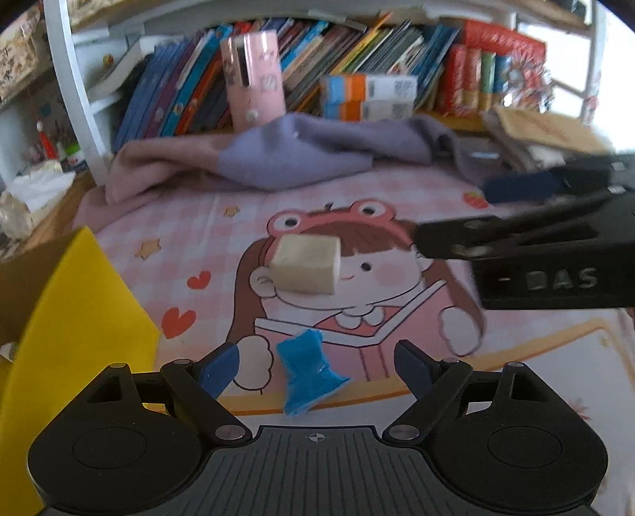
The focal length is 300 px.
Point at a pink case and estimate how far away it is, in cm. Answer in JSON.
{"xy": [254, 83], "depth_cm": 33.9}
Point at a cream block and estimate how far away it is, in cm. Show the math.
Pixel: (306, 264)
Opposite edges: (270, 261), (340, 266)
Span in pixels = sqrt((340 - 270)^2 + (266 - 261)^2) = 70 px
Real span ≈ 5.6 cm
Distance from the camera = focal length * real span / span in pixels = 300 * 5.6 / 70 = 24.0 cm
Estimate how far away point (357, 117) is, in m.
0.413
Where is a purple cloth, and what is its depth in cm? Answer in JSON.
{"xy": [302, 159], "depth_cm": 34.0}
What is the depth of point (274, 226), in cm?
31.1
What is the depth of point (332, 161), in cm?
35.6
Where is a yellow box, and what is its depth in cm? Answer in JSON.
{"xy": [72, 314], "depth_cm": 11.8}
